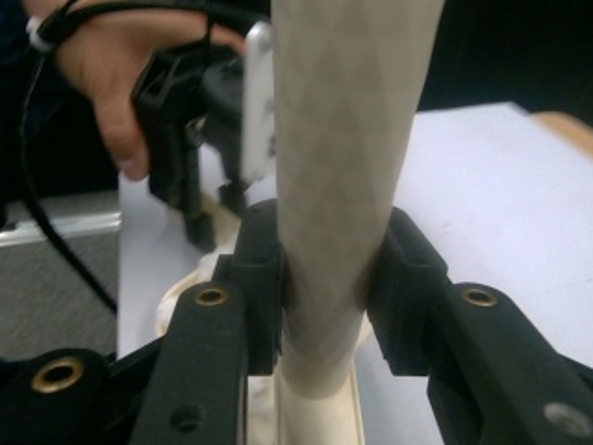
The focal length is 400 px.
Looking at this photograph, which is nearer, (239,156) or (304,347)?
(304,347)

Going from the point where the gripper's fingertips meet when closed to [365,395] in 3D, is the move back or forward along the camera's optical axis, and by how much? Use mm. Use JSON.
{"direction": "forward", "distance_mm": 117}

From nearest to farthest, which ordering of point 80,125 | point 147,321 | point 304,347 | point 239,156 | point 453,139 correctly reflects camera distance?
point 304,347 → point 239,156 → point 147,321 → point 453,139 → point 80,125

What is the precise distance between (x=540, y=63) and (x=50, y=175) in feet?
5.284

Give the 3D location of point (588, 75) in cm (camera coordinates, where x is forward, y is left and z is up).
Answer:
(118.5, -85.2, 43.1)

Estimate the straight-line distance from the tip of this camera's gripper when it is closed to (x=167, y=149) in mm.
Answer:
142

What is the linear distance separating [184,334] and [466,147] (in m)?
0.451

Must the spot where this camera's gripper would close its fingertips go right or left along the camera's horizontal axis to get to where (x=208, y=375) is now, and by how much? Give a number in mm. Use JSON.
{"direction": "left", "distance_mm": 18}

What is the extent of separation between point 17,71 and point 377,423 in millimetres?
288

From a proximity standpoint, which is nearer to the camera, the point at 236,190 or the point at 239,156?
the point at 239,156

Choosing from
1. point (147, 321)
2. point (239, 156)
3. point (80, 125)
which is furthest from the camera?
point (80, 125)

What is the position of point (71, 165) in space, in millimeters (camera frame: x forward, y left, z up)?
(1310, 745, 187)

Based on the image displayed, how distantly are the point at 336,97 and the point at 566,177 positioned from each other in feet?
1.478

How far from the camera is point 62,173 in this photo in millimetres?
1326

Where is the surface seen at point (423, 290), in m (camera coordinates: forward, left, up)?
(0.077, -0.024, -0.013)

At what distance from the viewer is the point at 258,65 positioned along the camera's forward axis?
0.162m

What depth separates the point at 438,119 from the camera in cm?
49.5

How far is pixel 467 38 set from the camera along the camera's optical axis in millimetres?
1206

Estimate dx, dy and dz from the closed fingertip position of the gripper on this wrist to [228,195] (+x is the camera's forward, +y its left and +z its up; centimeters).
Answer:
(17.8, 5.5, 2.6)

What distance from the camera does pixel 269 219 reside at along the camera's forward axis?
9.7cm

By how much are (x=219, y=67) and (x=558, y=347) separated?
0.272m

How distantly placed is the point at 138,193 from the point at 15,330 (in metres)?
0.959

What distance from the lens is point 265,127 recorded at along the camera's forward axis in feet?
0.612

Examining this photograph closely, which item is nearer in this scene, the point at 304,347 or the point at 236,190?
the point at 304,347

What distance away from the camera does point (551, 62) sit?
1.231m

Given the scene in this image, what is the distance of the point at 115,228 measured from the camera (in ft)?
4.352

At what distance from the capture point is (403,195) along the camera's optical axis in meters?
0.375
